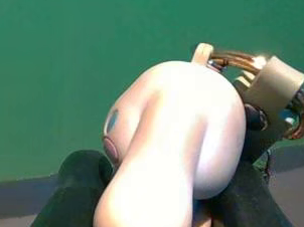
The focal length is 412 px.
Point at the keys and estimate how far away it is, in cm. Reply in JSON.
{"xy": [170, 154], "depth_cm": 6.8}
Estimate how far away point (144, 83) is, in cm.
7.8
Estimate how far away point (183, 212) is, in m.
0.07
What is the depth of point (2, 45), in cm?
26.2
